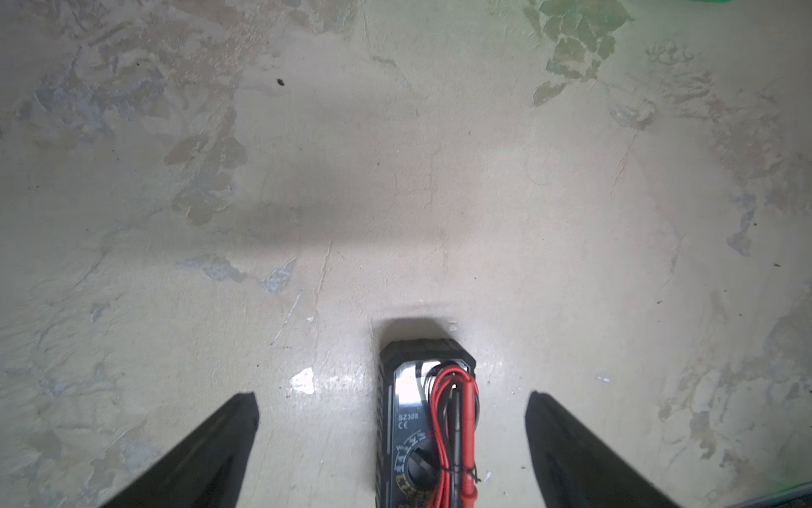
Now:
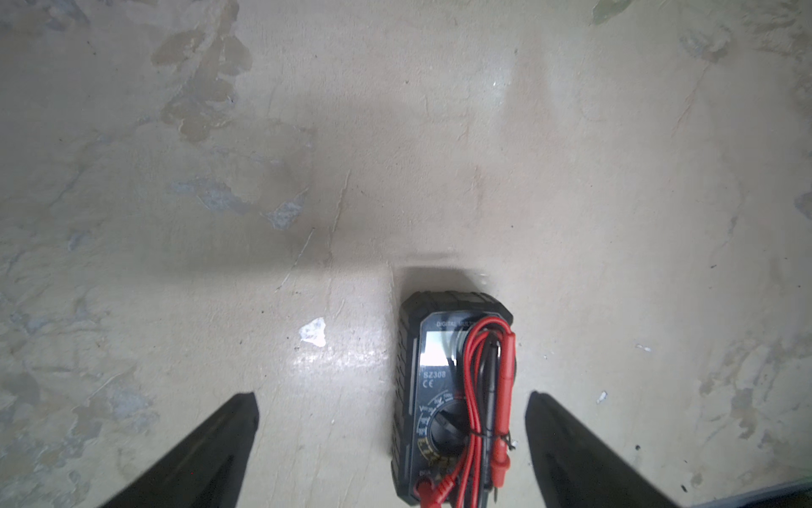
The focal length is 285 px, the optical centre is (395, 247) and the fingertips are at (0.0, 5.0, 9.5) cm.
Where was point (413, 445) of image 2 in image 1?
[392, 481]
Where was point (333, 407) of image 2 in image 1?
[321, 448]
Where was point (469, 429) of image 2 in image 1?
[439, 465]
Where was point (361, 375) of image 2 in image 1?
[346, 418]
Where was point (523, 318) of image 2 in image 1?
[490, 358]
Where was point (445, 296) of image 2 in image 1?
[416, 346]
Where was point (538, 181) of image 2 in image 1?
[496, 238]
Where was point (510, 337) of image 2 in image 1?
[469, 383]
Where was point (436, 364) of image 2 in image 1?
[410, 407]
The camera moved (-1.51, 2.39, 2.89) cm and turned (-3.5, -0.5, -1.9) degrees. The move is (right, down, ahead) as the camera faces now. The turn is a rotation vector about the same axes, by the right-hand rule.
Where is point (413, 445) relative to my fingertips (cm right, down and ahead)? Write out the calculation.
In image 1: (392, 481)
Lens distortion: small
Corrected for the turn = (392, 481) rotated by (3.5, 0.5, 1.9) degrees = (387, 453)
Disparity in x = 387 − 413 = -26 px
Pixels from centre = 387 − 395 = -8 px
Depth = (focal length × move right − pixels from centre × move ahead) ÷ disparity = (285 × (-1.51) − (-8) × 2.89) ÷ (-26) = (-430.35 − (-23.12)) ÷ (-26) = -407.23 ÷ (-26) = 15.7 cm
Right of the camera ≈ 1.0 cm
Down from the camera ≈ 10.2 cm
Offset = (right, down, depth) − fingertips = (1.0, 10.2, 15.7) − (0.0, 5.0, 9.5) = (1.0, 5.2, 6.2) cm
Between the fingers? no
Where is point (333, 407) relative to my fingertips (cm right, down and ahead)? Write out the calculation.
In image 1: (321, 448)
Lens distortion: small, but non-square pixels can throw off triangulation
Estimated depth ≈ 18.0 cm
Right of the camera ≈ -3.9 cm
Down from the camera ≈ 9.5 cm
Offset = (right, down, depth) − fingertips = (-3.9, 9.5, 18.0) − (0.0, 5.0, 9.5) = (-3.9, 4.5, 8.5) cm
Between the fingers? no
